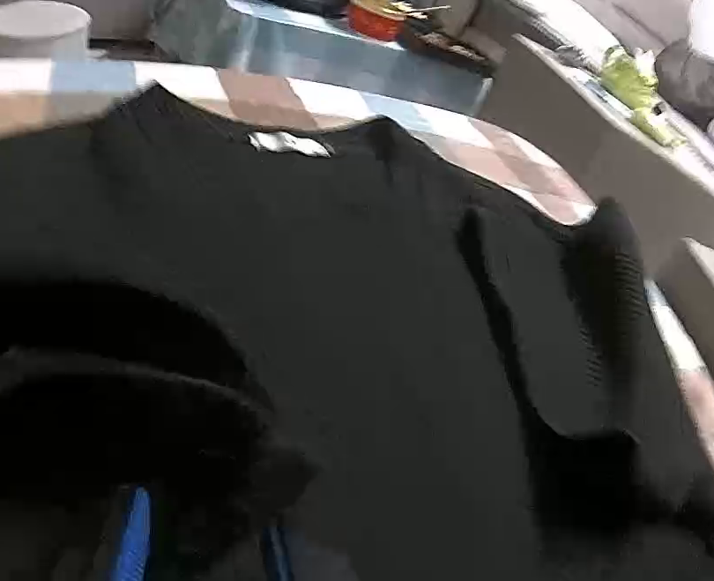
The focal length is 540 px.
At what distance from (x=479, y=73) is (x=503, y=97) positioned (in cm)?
21.3

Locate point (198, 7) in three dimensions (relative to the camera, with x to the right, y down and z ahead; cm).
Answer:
(-33.3, -70.3, 116.1)

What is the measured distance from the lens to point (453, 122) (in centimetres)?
64.5

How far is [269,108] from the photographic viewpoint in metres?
0.479

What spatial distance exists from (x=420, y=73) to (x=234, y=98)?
2.797ft

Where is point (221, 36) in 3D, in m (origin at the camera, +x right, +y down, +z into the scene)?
(-0.252, -0.550, 1.049)

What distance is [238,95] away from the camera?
1.568 ft

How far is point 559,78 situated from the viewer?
968 millimetres

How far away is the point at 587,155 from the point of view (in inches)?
36.25

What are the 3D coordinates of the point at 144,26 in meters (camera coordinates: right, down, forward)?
(-0.614, -0.871, 1.504)

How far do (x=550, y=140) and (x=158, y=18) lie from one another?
1166mm

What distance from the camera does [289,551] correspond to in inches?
3.17

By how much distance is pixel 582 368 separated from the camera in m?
0.305

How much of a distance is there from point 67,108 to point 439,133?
1.271 ft

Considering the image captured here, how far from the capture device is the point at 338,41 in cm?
108.5

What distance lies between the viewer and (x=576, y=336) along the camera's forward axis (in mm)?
327
